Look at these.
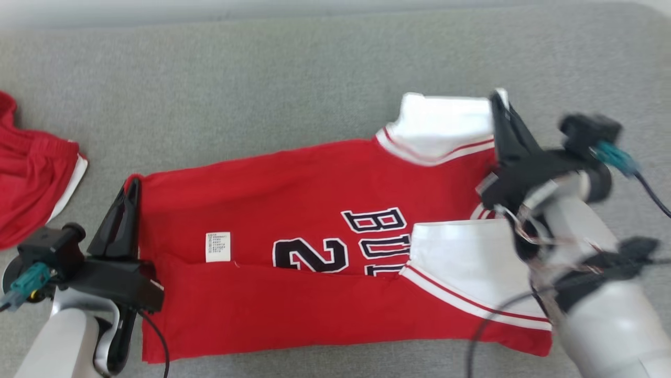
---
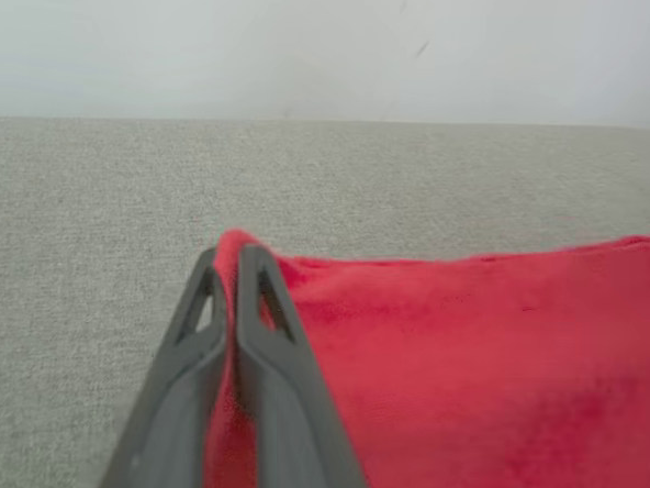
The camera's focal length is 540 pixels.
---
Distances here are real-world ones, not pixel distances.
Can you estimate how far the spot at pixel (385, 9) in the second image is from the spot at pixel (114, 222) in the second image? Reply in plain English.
13.4 in or so.
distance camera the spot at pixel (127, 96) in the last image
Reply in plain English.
About 16.4 in.
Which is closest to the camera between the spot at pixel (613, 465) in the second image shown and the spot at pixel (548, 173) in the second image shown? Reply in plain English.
That would be the spot at pixel (613, 465) in the second image shown.
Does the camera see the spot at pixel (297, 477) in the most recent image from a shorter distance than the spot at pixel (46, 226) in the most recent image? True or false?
true
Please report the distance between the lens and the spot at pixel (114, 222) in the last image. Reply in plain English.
Somewhere near 8.0 in.
